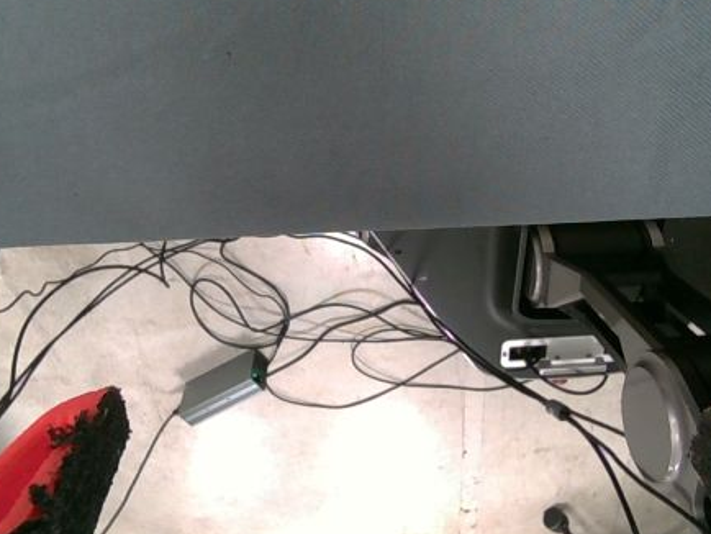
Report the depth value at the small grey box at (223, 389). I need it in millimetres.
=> Roughly 1411 millimetres.
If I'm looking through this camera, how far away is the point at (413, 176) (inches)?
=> Roughly 8.3 inches.
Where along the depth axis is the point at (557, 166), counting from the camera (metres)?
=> Roughly 0.210 metres.
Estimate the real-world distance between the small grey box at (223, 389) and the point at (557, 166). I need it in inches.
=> Roughly 50.8 inches.
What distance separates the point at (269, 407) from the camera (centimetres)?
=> Roughly 152.1 centimetres.
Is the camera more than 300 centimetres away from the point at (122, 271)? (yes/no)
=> No.
